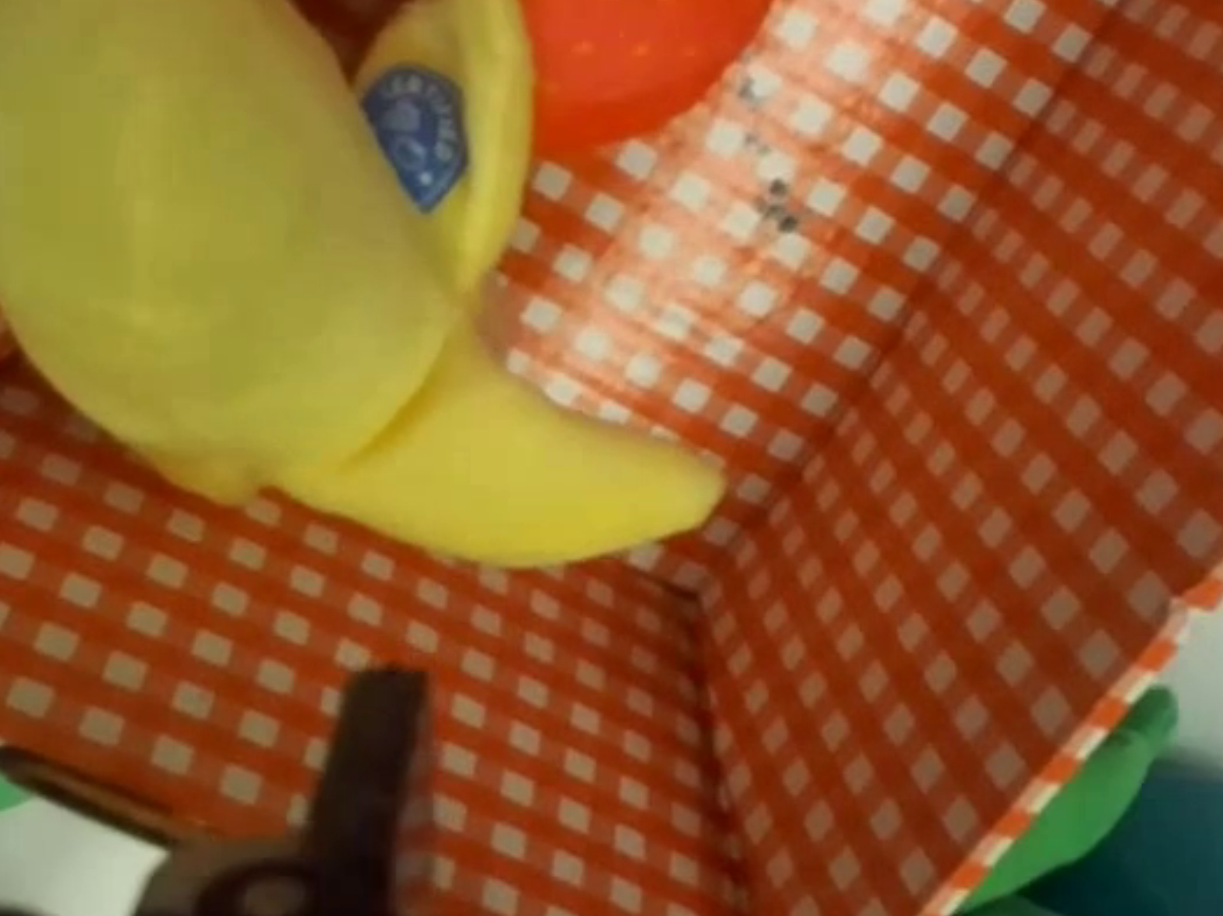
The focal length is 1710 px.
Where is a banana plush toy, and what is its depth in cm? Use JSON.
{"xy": [229, 220], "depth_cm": 18.6}
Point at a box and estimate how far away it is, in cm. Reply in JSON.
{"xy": [1191, 75], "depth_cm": 26.1}
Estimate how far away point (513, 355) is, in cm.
30.4
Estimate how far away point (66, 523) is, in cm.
26.2
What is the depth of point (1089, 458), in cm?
25.0
